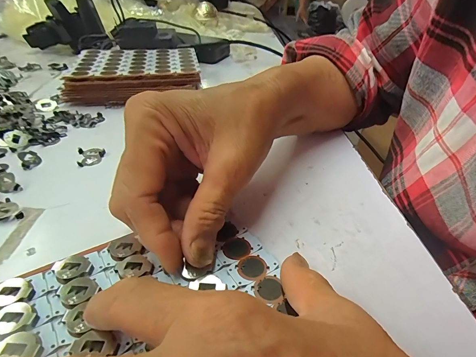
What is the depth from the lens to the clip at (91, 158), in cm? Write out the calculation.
Edge pixels: (78, 153), (105, 152)
Actual size parallel to the image plane: about 2.5 cm
Apparent size = sqrt((105 - 78)^2 + (153 - 152)^2) = 27 px
Focal length: about 290 px
Distance = focal length * actual size / apparent size = 290 * 2.5 / 27 = 26.9 cm
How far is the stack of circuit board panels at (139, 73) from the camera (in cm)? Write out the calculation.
Edge pixels: (62, 77), (201, 76)
Actual size parallel to the image plane: about 18.1 cm
Apparent size = sqrt((201 - 62)^2 + (77 - 76)^2) = 139 px
Distance = focal length * actual size / apparent size = 290 * 18.1 / 139 = 37.8 cm
